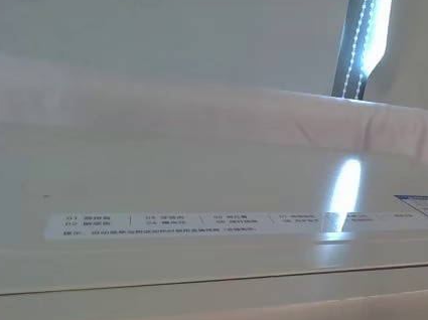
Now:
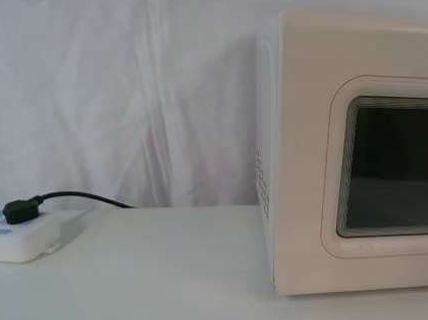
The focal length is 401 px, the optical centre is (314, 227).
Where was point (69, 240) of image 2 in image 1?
out of view
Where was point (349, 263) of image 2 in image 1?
out of view
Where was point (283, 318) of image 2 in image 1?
out of view
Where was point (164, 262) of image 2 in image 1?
out of view
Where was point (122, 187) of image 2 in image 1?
out of view
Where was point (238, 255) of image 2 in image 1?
out of view
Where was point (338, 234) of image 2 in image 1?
out of view
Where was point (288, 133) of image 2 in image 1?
out of view
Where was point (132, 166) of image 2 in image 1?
out of view
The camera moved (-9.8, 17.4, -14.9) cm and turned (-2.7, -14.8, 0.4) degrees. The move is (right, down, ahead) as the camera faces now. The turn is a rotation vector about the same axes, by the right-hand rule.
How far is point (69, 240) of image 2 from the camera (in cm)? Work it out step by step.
Same point in image 1: out of view, so can't triangulate
Depth ~ 47.7 cm
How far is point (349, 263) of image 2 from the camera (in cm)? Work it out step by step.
Same point in image 1: out of view, so can't triangulate
Depth ~ 37.0 cm
